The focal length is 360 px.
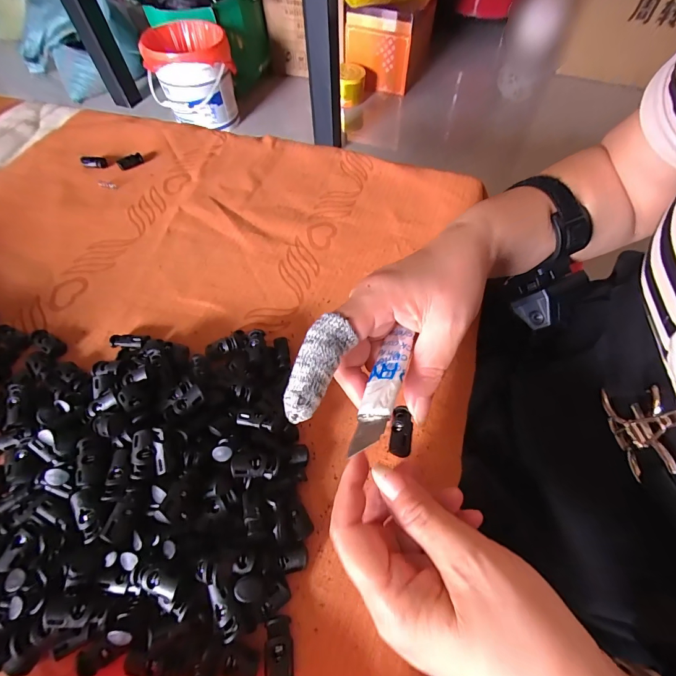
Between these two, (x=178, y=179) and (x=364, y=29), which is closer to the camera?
(x=178, y=179)

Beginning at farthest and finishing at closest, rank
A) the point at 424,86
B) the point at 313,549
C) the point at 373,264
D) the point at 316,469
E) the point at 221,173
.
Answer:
the point at 424,86 > the point at 221,173 > the point at 373,264 > the point at 316,469 > the point at 313,549

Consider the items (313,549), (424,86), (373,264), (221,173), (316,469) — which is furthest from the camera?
(424,86)

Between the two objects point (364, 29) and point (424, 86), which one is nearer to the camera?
point (364, 29)

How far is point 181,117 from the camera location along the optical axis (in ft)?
4.046

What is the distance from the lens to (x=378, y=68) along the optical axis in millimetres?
1424

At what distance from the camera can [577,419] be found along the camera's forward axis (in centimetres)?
25.9

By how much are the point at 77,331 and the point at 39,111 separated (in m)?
0.375

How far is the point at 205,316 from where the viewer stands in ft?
0.983

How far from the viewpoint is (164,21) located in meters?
1.168

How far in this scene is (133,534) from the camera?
0.193 m

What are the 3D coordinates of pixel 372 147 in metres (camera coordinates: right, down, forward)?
(0.167, -0.919, 1.687)

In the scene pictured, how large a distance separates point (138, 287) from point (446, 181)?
324 millimetres

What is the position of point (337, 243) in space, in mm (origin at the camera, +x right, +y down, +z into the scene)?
(0, -91, 339)

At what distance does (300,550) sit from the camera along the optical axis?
203 millimetres

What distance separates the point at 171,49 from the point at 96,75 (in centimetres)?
48.3

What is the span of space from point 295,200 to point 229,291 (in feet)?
0.434

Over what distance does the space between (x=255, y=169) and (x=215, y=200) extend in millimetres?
63

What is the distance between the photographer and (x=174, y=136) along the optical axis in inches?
16.96

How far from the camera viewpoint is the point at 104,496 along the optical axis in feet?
0.662

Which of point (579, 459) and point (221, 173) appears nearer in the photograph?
point (579, 459)

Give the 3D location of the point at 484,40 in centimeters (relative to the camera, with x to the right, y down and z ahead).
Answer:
(75.7, -153.4, 177.1)

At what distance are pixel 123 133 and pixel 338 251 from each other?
32.7 cm
